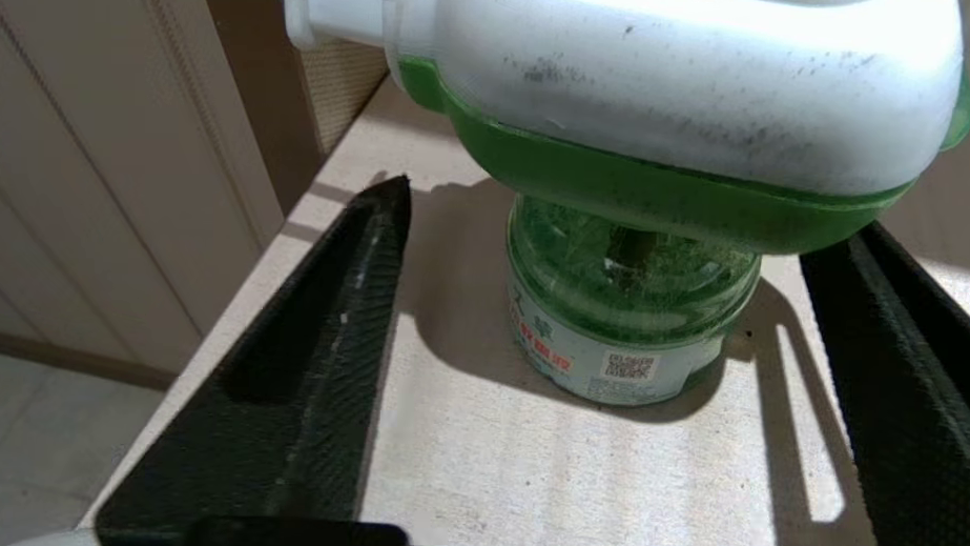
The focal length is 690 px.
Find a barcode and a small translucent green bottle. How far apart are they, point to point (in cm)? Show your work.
Barcode: pixel (625, 367), depth ≈ 11.7 cm
Small translucent green bottle: pixel (630, 297), depth ≈ 10.8 cm
Gap in the image plane ≈ 1.3 cm
Depth gap = 11.7 - 10.8 = 0.9 cm
Distance = sqrt(gap in the image plane^2 + depth gap^2) = sqrt(1.3^2 + 0.9^2) = 1.6 cm
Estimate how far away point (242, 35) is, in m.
0.14
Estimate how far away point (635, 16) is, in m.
0.07
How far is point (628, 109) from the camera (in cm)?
6.9
